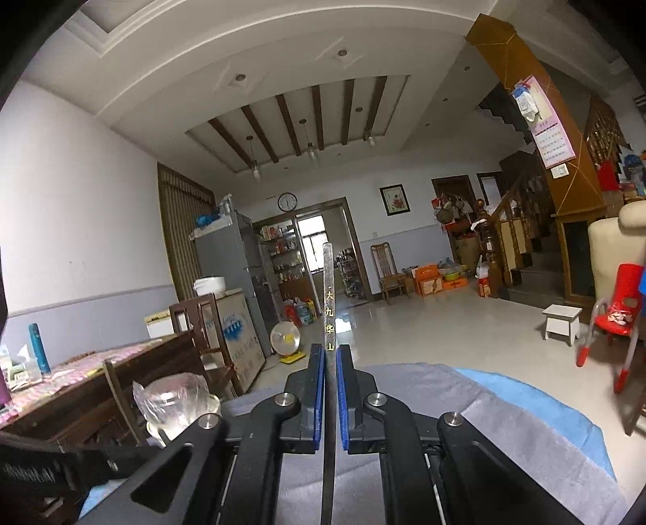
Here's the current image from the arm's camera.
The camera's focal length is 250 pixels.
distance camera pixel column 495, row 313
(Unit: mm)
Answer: 2134 mm.
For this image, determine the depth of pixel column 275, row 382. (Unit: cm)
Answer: 209.1 cm.
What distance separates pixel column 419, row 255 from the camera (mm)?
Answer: 4433 mm.
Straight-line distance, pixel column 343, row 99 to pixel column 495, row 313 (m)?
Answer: 2.998 m.
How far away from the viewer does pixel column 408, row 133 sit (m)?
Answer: 3.481 m.
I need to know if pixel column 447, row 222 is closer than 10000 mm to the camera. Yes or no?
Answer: Yes.
